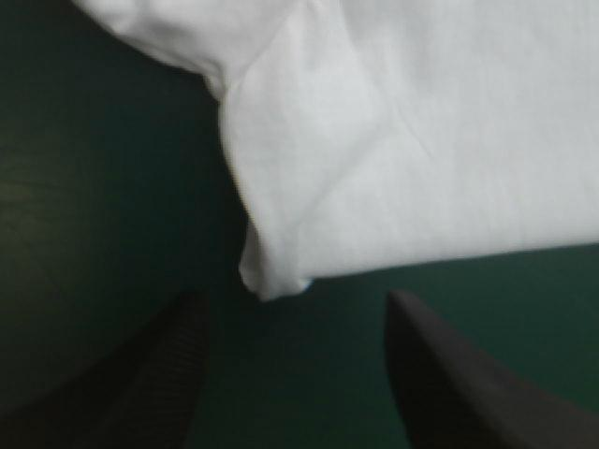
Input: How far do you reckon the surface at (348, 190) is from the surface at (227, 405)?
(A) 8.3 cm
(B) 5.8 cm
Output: (A)
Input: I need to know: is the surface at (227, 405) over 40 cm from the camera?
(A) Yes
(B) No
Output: (B)
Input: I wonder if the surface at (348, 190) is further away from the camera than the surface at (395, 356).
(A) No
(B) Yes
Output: (B)
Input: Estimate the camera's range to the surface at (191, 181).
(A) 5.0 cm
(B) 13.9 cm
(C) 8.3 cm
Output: (B)
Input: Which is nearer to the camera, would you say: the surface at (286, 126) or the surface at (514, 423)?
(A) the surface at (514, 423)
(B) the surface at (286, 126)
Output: (A)
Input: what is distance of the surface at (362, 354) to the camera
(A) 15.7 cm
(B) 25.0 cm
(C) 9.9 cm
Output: (A)
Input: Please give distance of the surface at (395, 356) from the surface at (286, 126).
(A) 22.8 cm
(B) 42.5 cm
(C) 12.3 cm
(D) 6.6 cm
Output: (D)
